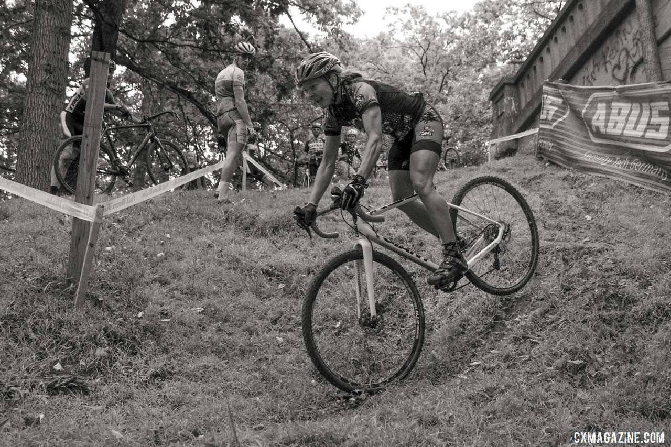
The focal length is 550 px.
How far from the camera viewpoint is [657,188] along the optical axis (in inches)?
290

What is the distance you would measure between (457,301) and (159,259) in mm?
3150

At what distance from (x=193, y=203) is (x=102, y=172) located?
1571 mm

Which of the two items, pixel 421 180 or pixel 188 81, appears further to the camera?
pixel 188 81

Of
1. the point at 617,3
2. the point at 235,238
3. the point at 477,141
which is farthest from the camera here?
the point at 477,141

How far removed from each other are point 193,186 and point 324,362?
26.0 ft

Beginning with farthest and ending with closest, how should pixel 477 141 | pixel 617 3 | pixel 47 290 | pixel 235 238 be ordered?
pixel 477 141, pixel 617 3, pixel 235 238, pixel 47 290

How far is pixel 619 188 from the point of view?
7.70 m

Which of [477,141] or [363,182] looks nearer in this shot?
[363,182]

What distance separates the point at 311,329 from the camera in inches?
143

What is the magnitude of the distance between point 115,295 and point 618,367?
411cm

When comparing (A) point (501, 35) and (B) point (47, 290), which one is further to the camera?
(A) point (501, 35)

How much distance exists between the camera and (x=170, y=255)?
6.04m

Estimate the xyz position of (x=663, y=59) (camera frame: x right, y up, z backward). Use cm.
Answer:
(485, 242, -808)

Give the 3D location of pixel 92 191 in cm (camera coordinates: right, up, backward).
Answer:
(-209, 27, -469)

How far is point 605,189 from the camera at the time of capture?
25.3 ft

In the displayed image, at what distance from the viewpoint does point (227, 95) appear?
8.09 metres

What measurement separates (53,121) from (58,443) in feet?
23.3

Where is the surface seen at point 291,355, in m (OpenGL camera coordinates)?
(-0.37, -1.09, -4.53)

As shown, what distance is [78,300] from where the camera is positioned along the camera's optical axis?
4.55 m

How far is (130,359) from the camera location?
4.23 meters

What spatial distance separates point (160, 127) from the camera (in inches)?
739

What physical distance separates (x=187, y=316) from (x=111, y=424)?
1.54m
